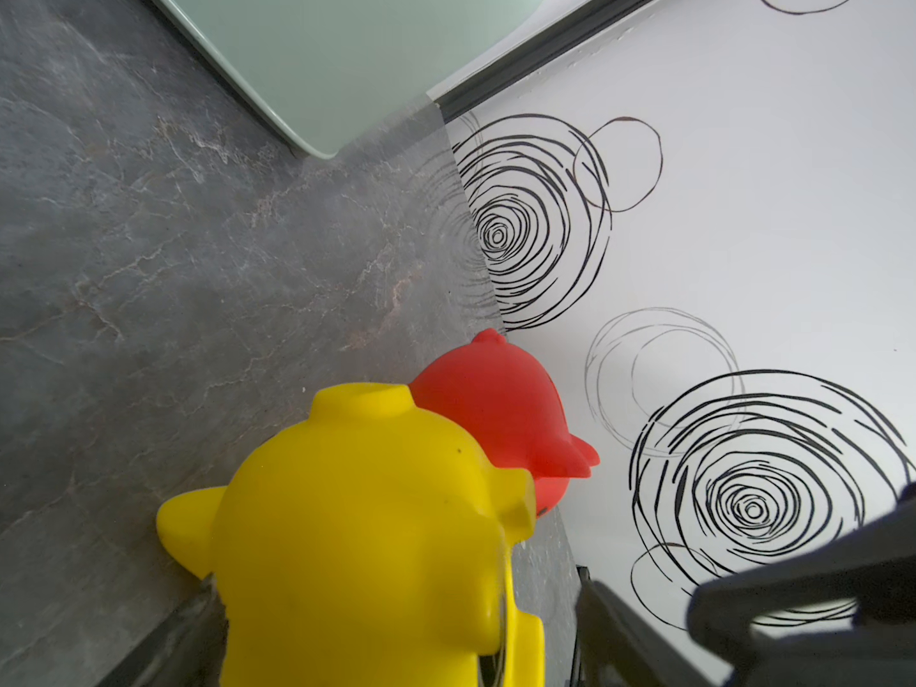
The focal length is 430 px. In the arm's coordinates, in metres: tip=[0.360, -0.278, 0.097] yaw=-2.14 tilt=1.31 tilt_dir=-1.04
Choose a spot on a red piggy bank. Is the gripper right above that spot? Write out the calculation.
Red piggy bank: at (485, 385)
Where the gripper would land: (399, 594)
Error right in the image ≈ 0.127 m
Error up in the image ≈ 0.112 m
Image right, in the arm's axes = (cos(yaw), sin(yaw)) = (cos(-2.14), sin(-2.14)) = (-0.539, -0.842)
Image up, in the arm's axes = (-sin(yaw), cos(yaw)) = (0.842, -0.539)
Move = error right · image right + error up · image up = 0.127 · (-0.539, -0.842) + 0.112 · (0.842, -0.539) = (0.026, -0.167) m
Target = tip + move = (0.360, -0.278) + (0.026, -0.167) = (0.386, -0.445) m
Length of the move = √(0.026² + (-0.167)²) = 0.169 m
Lined up (within 0.02 m)? 0.169 ≥ 0.02, so no
